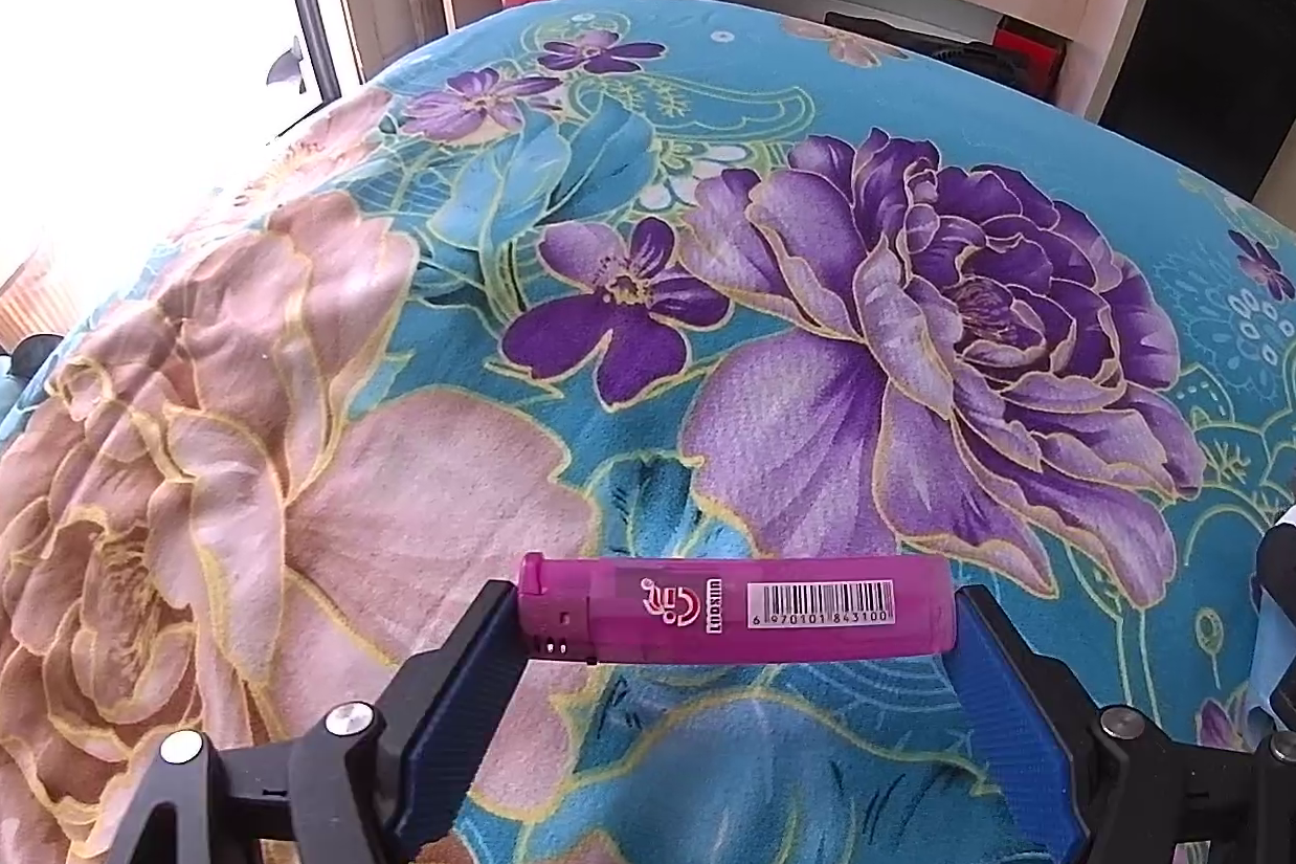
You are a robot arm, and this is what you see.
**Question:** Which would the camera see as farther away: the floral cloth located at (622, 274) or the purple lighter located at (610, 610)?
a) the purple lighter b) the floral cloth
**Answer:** b) the floral cloth

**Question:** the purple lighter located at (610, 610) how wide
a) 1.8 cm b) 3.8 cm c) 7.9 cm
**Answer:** a) 1.8 cm

